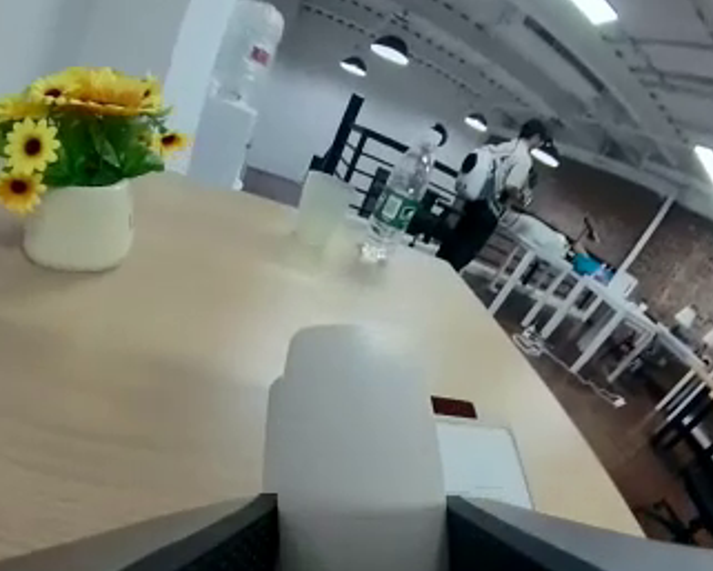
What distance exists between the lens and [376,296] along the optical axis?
46.6 centimetres

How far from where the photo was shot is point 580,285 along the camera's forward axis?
2.836 m

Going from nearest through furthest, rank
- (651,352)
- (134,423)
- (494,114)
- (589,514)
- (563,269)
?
(134,423) → (589,514) → (563,269) → (651,352) → (494,114)

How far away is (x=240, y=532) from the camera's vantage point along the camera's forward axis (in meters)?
0.060

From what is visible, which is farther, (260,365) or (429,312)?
(429,312)

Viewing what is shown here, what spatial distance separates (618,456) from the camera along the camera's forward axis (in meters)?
1.867

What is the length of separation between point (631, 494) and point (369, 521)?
2611 mm

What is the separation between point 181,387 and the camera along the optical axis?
20.8cm

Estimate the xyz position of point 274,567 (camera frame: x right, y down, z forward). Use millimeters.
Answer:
(-22, 75, 69)

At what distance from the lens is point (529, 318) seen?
318.8 cm

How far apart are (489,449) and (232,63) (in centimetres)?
176.0

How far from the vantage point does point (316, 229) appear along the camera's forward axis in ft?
1.738

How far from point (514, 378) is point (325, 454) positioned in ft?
1.354

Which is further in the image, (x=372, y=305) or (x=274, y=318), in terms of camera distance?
(x=372, y=305)

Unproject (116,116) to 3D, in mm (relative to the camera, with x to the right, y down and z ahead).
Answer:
(-201, -151, 243)

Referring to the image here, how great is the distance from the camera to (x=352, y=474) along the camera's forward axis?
0.262 feet

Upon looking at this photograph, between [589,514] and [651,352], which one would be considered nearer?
[589,514]

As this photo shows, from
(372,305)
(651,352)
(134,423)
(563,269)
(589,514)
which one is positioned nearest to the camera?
(134,423)

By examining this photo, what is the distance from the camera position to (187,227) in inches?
16.55

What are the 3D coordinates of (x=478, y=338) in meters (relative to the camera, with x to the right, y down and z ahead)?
(0.185, 0.077, 0.486)

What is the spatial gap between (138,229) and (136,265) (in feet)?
0.286

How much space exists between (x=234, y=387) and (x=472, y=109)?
6.402 m

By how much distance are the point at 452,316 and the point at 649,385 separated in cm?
478.4
